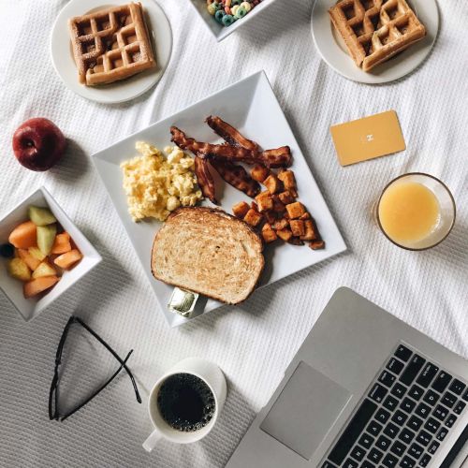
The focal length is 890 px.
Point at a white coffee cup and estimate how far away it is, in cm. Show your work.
Location: (209, 380)
Edge pixels: (150, 451), (214, 364)
Apparent span = √((214 − 150)² + (451 − 364)²) = 108 px
Physical span ≈ 12.6 cm
Distance = focal length × physical span ÷ apparent span = 890 × 12.6 ÷ 108 = 103.8 cm
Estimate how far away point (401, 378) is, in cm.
101.6
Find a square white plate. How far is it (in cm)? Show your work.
Location: (257, 129)
Edge pixels: (96, 153), (327, 208)
Apparent span = √((327 − 96)² + (208 − 153)²) = 237 px
Physical span ≈ 28.4 cm
Distance = focal length × physical span ÷ apparent span = 890 × 28.4 ÷ 237 = 106.6 cm
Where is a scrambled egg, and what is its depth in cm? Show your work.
Location: (159, 182)
Edge pixels: (126, 196), (193, 168)
Apparent span = √((193 − 126)² + (196 − 168)²) = 73 px
Physical span ≈ 8.6 cm
Distance = focal length × physical span ÷ apparent span = 890 × 8.6 ÷ 73 = 104.8 cm
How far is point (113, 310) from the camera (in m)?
1.088
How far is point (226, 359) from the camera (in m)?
1.078
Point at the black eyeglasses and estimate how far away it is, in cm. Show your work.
Location: (57, 378)
Edge pixels: (49, 417), (105, 342)
Apparent span = √((105 − 49)² + (417 − 342)²) = 94 px
Physical span ≈ 11.6 cm
Distance = focal length × physical span ÷ apparent span = 890 × 11.6 ÷ 94 = 109.8 cm
